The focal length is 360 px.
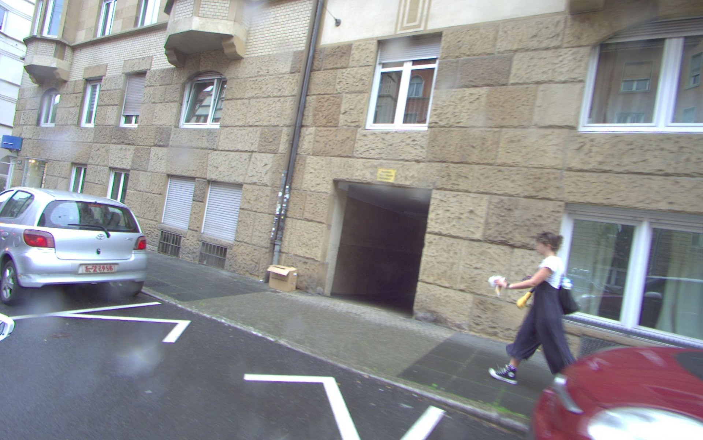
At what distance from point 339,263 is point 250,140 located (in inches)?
146

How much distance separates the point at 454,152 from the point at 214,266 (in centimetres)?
654

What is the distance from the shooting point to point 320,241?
7638 millimetres

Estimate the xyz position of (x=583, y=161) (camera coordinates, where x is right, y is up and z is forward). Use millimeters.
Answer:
(3404, 976, 5350)

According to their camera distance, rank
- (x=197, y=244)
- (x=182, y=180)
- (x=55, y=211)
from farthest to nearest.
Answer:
(x=182, y=180) > (x=197, y=244) > (x=55, y=211)

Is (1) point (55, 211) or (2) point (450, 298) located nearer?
(1) point (55, 211)

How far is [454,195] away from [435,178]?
0.45 meters

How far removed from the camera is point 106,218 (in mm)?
5454

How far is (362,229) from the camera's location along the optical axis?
33.4ft

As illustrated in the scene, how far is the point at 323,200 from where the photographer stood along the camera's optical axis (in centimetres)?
768

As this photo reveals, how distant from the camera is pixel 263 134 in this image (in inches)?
344

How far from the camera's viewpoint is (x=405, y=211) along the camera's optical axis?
12471mm

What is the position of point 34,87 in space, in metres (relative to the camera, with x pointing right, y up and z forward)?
(-14.53, 6.24, 16.50)

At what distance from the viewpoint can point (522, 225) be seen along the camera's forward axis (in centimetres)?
569

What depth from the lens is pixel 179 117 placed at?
10.8 m

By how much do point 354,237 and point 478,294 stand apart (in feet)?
14.7

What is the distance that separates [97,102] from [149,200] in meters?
5.50

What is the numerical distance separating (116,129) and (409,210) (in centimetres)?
1024

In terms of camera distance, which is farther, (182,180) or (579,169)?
(182,180)

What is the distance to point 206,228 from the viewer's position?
970cm

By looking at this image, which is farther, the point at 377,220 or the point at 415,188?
the point at 377,220

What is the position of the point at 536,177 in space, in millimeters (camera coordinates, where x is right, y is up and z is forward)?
(2860, 786, 5636)

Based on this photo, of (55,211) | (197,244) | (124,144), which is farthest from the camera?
(124,144)
